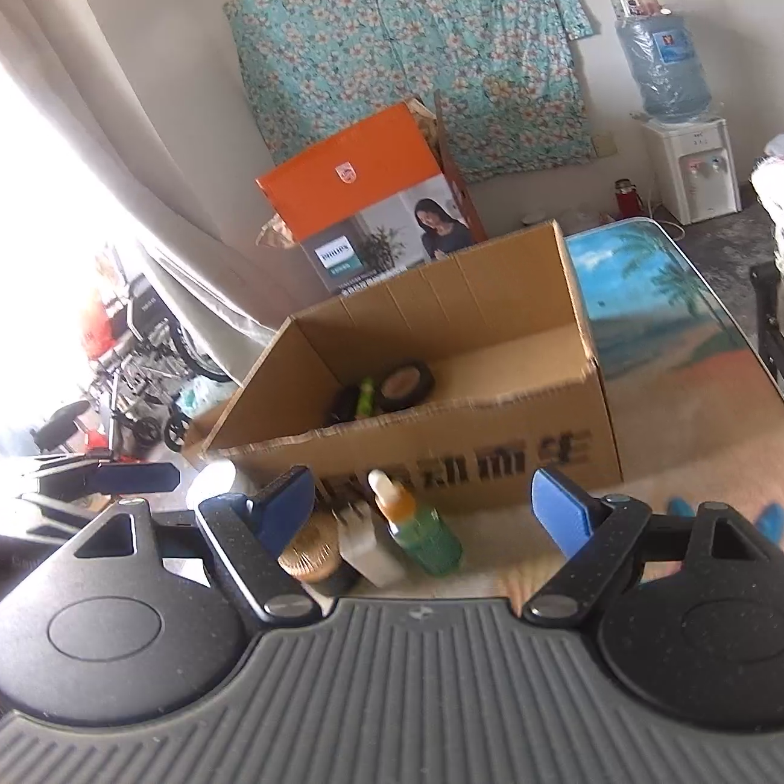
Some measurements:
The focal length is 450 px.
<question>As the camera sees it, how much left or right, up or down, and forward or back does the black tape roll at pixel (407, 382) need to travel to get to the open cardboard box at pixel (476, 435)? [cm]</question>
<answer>right 4.7, down 2.5, back 21.2</answer>
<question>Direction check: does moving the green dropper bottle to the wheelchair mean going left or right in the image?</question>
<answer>left</answer>
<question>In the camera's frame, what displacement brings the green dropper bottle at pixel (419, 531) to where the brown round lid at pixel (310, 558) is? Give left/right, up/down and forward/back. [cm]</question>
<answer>left 7.8, down 3.7, forward 3.2</answer>
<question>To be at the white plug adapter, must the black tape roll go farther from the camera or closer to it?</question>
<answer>closer</answer>
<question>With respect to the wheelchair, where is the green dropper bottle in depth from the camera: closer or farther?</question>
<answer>closer</answer>
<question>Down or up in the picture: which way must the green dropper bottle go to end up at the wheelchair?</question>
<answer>up</answer>
